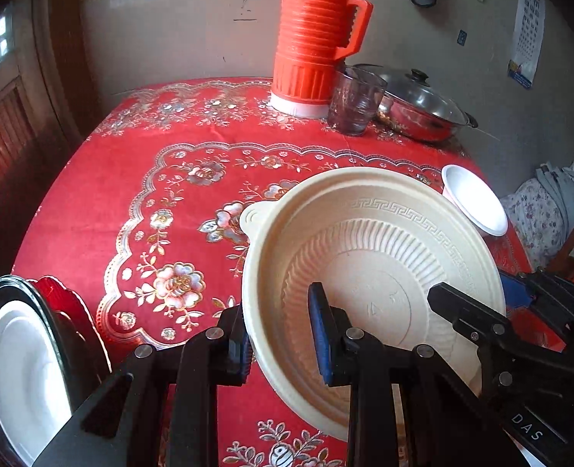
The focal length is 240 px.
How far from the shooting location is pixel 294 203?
0.12m

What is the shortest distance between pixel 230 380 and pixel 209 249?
163mm

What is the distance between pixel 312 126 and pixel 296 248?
303mm

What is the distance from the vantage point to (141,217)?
0.23 metres

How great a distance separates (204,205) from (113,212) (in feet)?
0.39

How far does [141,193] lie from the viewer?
248mm

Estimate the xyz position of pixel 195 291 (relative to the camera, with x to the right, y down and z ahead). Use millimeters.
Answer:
(-80, 51, 192)

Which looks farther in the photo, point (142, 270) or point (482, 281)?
point (142, 270)

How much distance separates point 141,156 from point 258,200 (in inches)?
7.88

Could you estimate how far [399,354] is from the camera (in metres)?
0.07

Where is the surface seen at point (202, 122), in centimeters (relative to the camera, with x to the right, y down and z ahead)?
(-13.8, -18.2, 34.1)

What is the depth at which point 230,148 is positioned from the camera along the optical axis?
1.007 feet

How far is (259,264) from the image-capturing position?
0.10 metres

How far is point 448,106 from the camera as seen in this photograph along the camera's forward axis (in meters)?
0.39

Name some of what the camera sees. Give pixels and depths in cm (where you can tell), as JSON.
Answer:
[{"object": "lidded steel pan", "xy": [420, 105]}, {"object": "red dish", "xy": [66, 309]}, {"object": "dark-rimmed white plate", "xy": [20, 362]}, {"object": "large cream plate", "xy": [374, 258], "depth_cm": 15.3}, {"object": "orange thermos", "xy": [315, 44], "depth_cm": 26.9}, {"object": "glass cup", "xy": [356, 99]}]

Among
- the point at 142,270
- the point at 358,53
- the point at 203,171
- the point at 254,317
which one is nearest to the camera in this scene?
the point at 254,317

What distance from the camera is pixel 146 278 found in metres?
0.19

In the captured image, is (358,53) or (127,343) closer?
(127,343)
